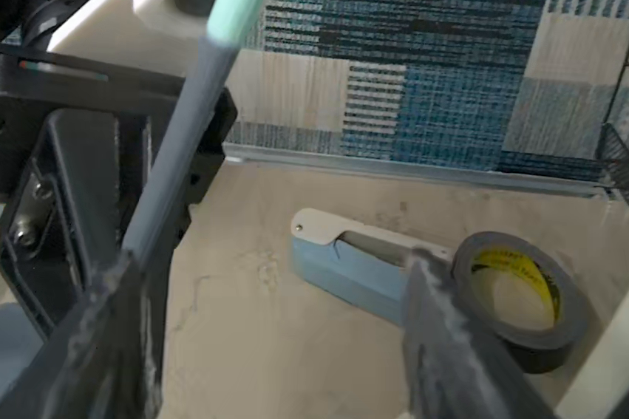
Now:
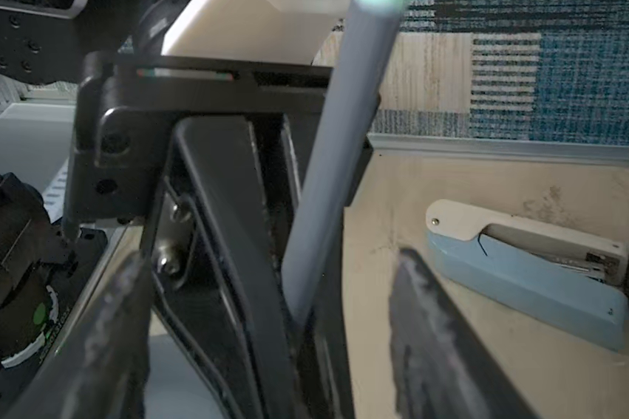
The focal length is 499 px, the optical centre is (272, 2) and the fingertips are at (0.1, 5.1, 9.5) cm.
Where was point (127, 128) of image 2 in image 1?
[4, 111]
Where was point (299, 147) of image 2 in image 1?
[155, 144]
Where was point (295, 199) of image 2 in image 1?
[144, 186]
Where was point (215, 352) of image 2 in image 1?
[56, 311]
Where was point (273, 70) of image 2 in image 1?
[145, 77]
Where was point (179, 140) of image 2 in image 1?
[50, 127]
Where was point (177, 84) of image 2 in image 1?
[56, 79]
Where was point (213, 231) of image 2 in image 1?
[69, 206]
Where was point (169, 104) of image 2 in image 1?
[46, 95]
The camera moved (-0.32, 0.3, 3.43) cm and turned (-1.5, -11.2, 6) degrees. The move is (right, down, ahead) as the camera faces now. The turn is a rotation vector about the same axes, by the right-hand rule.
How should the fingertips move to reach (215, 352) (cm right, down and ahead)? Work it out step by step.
In image 1: (56, 311)
Lens distortion: small
Without the rotation = (56, 311) rotated by (1.5, 11.2, -6) degrees = (196, 291)
Disparity in y = 291 - 352 = -61 px
Pixels from centre = 291 - 2 = 289 px
Depth = (focal length · move down - pixels from centre · move ahead) / disparity = (499 · 0.3 - 289 · 3.43) / (-61) = (149.7 - 991.27) / (-61) = -841.57 / (-61) = 13.8 cm
Right of the camera ≈ -1.6 cm
Down from the camera ≈ 9.0 cm
Offset = (right, down, depth) - fingertips = (-1.6, 9.0, 13.8) - (0.1, 5.1, 9.5) = (-1.7, 3.9, 4.3) cm
Would closing now pinch that exact spot? no
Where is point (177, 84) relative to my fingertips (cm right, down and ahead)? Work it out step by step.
In image 1: (56, 79)
Lens distortion: small, but non-square pixels can throw off triangulation
Depth ≈ 14.6 cm
Right of the camera ≈ -2.8 cm
Down from the camera ≈ 2.2 cm
Offset = (right, down, depth) - fingertips = (-2.8, 2.2, 14.6) - (0.1, 5.1, 9.5) = (-2.9, -2.9, 5.1) cm
Would closing now pinch that exact spot? no
